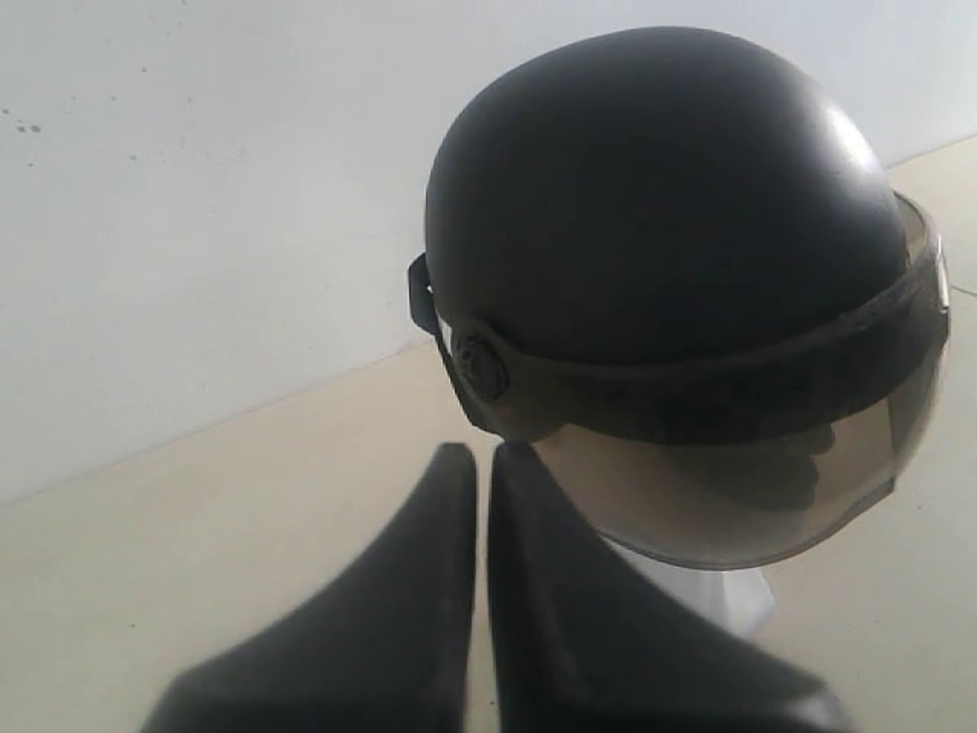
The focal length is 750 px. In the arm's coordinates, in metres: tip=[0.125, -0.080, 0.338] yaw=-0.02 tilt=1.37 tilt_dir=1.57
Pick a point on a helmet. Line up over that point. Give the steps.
Helmet: at (657, 214)
Going straight down, the gripper lands: below the image
Error right in the image ~ 0.051 m
Error up in the image ~ 0.136 m
Image right, in the arm's axes = (cos(yaw), sin(yaw)) = (cos(-0.02), sin(-0.02)) = (1.000, -0.020)
Image up, in the arm's axes = (-sin(yaw), cos(yaw)) = (0.020, 1.000)
Move = error right * image right + error up * image up = 0.051 * (1.000, -0.020) + 0.136 * (0.020, 1.000) = (0.054, 0.135) m
New position = tip + move = (0.125, -0.080) + (0.054, 0.135) = (0.179, 0.055) m
Length of the move = sqrt(0.054**2 + 0.135**2) = 0.145 m
Lined up before the move (within 0.02 m)? 0.145 >= 0.02, so no
